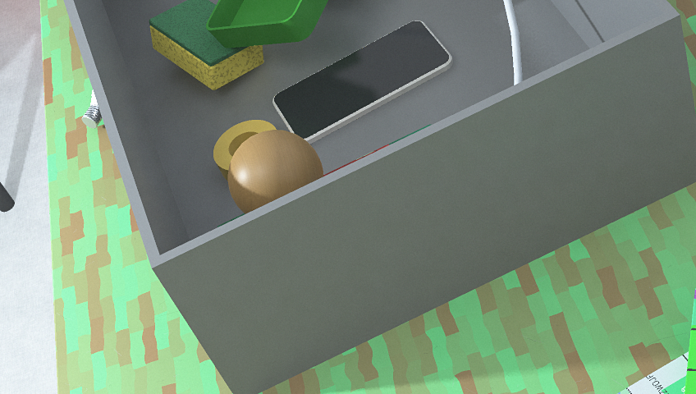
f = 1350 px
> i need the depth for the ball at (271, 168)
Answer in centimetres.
~98.4cm
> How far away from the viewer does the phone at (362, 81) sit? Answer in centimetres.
~122.0cm
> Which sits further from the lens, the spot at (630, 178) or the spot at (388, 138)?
the spot at (388, 138)
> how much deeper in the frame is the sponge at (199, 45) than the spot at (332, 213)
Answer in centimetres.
~31.8cm
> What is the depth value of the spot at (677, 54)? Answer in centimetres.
~95.0cm
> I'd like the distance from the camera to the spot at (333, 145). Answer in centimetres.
~118.8cm
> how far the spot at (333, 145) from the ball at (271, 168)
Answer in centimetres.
~21.0cm
